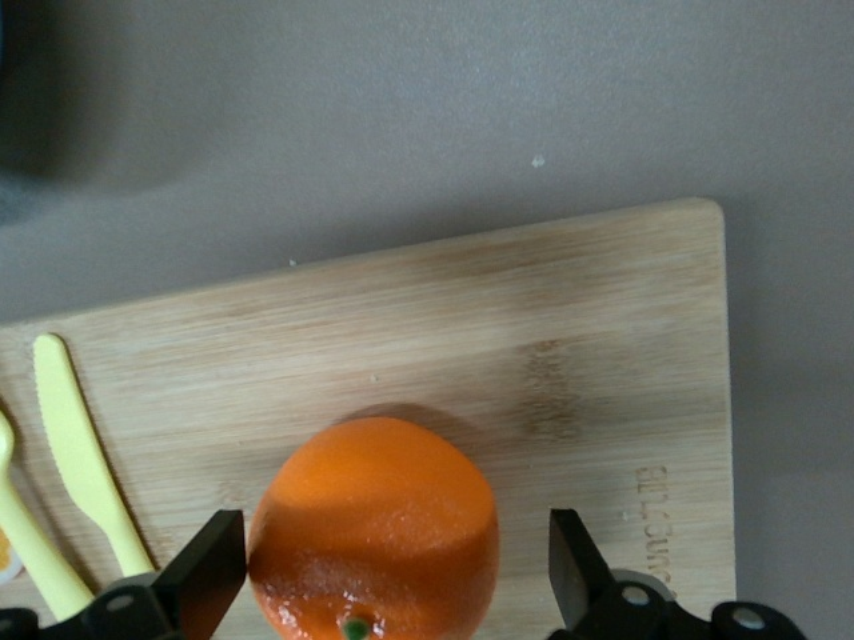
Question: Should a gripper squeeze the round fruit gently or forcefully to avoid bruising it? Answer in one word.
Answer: Gently

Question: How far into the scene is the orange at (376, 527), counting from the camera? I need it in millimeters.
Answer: 133 millimeters

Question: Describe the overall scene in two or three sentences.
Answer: A wooden board lies on a plain grey surface, with a round orange fruit on it between two black gripper fingers. To the left are a pale yellow-green toy-like knife and another utensil of the same colour, partly cut off by the edge of the view. A dark, blurry shape shows in the top left corner.

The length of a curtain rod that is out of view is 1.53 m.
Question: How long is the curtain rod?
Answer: The curtain rod is 1.53 m long.

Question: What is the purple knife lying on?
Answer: A wooden board, but the knife is yellow-green.

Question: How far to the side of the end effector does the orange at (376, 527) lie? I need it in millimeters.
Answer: left 4 millimeters

